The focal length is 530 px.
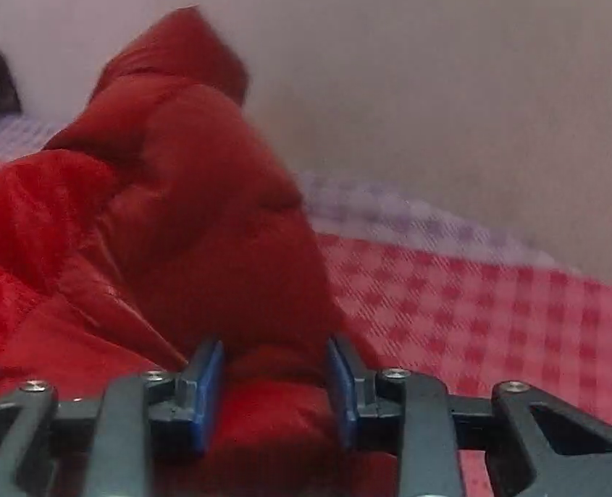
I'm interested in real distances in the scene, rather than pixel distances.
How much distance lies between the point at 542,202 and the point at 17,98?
66.7 centimetres

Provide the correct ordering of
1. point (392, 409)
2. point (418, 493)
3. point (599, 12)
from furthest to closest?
point (599, 12)
point (392, 409)
point (418, 493)

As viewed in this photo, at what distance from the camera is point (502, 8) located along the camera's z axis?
11.51 inches

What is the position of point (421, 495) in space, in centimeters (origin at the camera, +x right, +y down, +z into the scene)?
(1.6, 3.3, 6.4)

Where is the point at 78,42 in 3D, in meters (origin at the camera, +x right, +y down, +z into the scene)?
(-0.252, -0.231, 0.525)

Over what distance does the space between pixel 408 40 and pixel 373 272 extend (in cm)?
17.1

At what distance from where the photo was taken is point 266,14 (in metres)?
0.386

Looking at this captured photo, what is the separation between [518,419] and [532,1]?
28.7 cm

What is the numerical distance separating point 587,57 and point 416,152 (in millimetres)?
145

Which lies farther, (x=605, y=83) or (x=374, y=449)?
(x=605, y=83)

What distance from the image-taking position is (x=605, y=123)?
292 millimetres

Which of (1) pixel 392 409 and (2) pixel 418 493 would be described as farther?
(1) pixel 392 409

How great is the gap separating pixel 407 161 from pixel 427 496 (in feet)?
1.124

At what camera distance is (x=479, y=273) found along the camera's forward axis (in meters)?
0.388

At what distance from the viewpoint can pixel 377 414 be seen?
9.5 cm

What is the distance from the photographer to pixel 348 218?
433 millimetres

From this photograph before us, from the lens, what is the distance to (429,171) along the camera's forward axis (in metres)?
0.382

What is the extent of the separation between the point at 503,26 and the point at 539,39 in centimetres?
2.5

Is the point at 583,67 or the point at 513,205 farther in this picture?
the point at 513,205

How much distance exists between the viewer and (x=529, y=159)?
1.098 feet

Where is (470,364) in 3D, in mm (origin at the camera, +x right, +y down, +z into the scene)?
(106, 74, 326)

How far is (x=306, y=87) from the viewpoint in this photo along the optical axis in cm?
40.1

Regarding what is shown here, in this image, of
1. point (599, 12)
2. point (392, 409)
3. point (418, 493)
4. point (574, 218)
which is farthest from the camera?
point (574, 218)
